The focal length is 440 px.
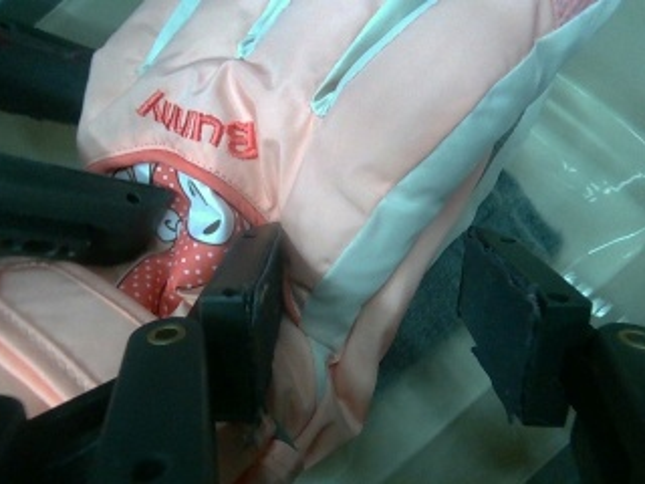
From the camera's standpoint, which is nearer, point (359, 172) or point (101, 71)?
point (359, 172)

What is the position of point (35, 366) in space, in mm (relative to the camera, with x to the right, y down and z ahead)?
(-48, 21, 73)

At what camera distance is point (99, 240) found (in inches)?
3.56

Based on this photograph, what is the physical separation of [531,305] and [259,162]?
0.220ft

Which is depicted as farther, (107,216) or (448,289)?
(448,289)

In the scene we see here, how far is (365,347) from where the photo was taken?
0.336 feet

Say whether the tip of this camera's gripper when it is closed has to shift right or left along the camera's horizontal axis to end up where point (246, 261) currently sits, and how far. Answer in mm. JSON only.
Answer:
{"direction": "left", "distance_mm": 24}

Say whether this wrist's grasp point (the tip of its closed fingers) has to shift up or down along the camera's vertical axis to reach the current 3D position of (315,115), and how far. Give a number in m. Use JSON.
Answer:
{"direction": "up", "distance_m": 0.035}

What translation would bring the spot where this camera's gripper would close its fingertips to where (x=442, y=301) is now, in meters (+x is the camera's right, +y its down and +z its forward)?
(0.035, 0.016, 0.053)

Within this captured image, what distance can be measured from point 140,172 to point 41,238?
33 millimetres

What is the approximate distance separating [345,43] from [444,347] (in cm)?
11.3

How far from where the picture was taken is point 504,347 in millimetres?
77

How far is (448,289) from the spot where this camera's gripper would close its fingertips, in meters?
0.067

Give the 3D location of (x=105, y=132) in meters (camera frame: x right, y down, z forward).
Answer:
(-0.052, -0.026, 0.105)

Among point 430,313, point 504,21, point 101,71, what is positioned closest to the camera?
point 504,21

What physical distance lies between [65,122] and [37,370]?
87mm

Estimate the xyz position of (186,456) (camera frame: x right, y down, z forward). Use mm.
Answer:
(-14, 22, 44)

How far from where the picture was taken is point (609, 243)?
158mm

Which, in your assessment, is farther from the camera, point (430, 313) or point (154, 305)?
point (430, 313)

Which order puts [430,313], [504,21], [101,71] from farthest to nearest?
[430,313] → [101,71] → [504,21]

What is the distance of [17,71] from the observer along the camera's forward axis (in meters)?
0.118

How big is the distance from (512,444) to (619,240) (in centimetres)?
8.3

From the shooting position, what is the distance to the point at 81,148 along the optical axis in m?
0.112

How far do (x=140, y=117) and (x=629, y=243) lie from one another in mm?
167

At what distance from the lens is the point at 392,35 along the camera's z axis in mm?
94

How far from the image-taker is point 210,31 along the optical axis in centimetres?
11.1

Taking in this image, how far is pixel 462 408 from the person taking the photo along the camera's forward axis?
0.156m
